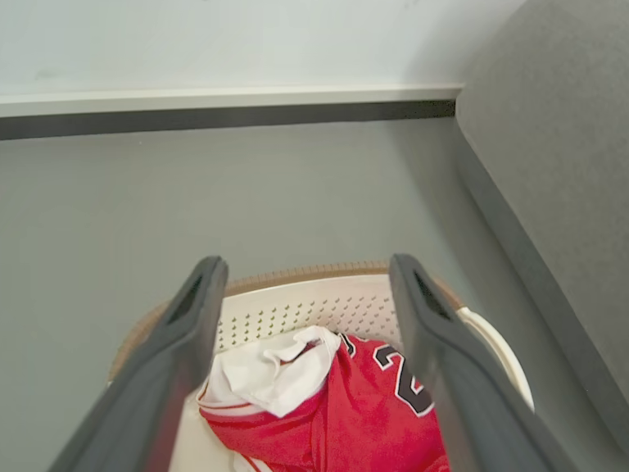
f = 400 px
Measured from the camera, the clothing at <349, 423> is 0.341 metres away.
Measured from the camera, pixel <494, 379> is 0.072 metres away.
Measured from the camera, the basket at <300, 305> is 0.359 metres away.
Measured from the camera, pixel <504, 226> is 0.501 metres away.
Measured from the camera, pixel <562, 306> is 0.441 metres away.
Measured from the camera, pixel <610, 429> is 0.433 metres away.
